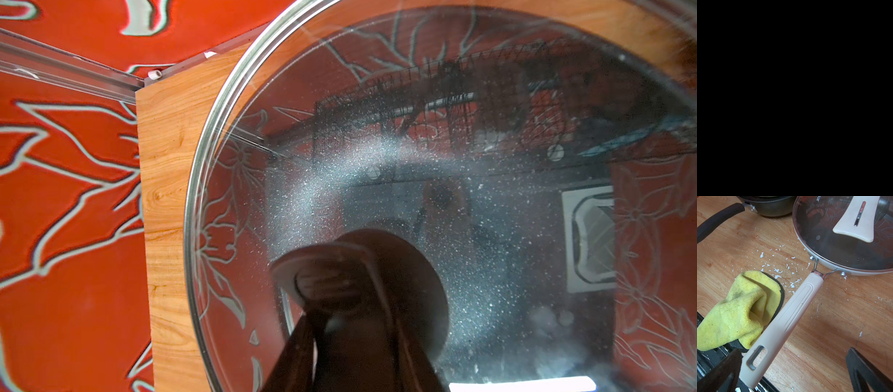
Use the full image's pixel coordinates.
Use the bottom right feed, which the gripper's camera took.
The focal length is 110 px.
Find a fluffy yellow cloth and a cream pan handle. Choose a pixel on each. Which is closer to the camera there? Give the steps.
Fluffy yellow cloth: pixel (738, 312), depth ≈ 21.7 cm
Cream pan handle: pixel (785, 318), depth ≈ 15.5 cm
Comparison: 15.5 < 21.7
Closer: cream pan handle
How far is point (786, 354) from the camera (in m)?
0.24
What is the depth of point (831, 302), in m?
0.27
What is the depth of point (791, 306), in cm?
16.4
